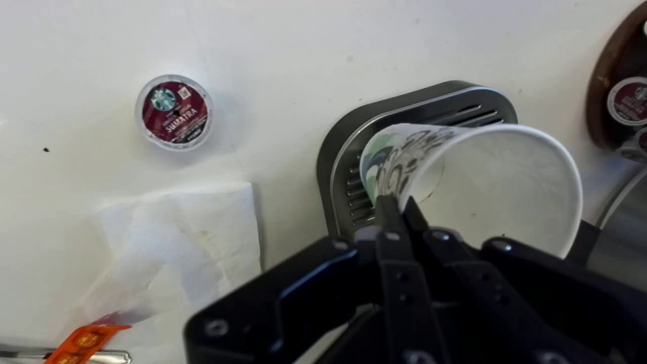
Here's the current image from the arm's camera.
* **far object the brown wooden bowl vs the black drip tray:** the brown wooden bowl
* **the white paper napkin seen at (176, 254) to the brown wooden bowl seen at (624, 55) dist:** 50.3 cm
